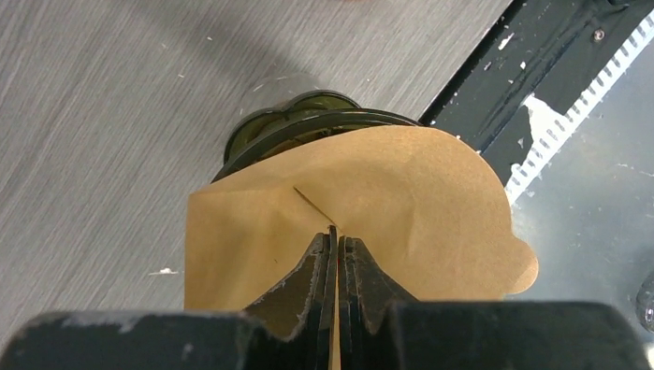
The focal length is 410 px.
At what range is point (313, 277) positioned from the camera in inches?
3.75

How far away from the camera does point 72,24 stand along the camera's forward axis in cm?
28.3

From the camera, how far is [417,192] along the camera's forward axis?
14.0cm

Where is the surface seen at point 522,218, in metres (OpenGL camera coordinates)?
(0.202, -0.034, -0.406)

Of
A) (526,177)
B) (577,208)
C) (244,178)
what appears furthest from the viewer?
(577,208)

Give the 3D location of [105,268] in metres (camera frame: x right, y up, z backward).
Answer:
(-0.186, -0.071, -0.348)

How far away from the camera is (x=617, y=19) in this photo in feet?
1.142

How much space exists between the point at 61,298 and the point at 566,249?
0.499 meters

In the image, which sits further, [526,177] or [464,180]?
[526,177]

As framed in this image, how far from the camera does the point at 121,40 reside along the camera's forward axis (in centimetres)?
29.1

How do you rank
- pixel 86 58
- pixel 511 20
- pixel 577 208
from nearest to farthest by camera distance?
pixel 86 58 → pixel 511 20 → pixel 577 208

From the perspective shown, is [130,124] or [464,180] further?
[130,124]

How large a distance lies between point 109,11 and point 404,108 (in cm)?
23.1

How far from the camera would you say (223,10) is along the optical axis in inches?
11.65

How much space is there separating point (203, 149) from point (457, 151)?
0.240 meters

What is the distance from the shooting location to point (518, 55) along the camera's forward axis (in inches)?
13.61

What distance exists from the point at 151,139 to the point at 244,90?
0.081 meters

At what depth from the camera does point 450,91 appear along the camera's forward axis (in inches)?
13.79

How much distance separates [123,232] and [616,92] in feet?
1.530

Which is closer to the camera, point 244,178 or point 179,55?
point 244,178

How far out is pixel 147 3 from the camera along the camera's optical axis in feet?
0.939

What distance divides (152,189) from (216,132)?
7.0 cm

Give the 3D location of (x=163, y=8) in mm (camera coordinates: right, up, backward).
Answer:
(-114, 124, -289)
